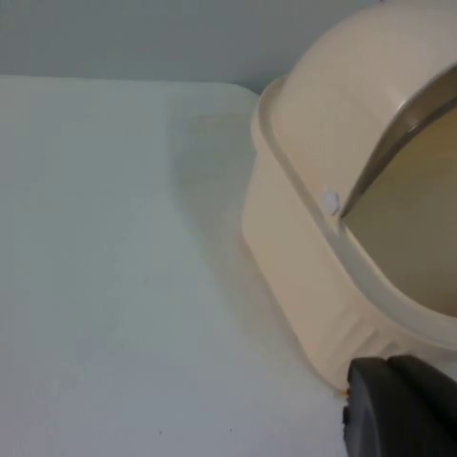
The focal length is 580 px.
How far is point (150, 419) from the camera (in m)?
0.443
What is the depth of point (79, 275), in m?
0.512
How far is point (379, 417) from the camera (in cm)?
9.4
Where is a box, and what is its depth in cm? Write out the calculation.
Location: (306, 276)
Edges: (349, 18), (349, 364)
Apparent span = 364 - 18 = 346 px
Physical span ~ 24.1 cm
Distance = focal length * physical span / apparent span = 580 * 24.1 / 346 = 40.4 cm
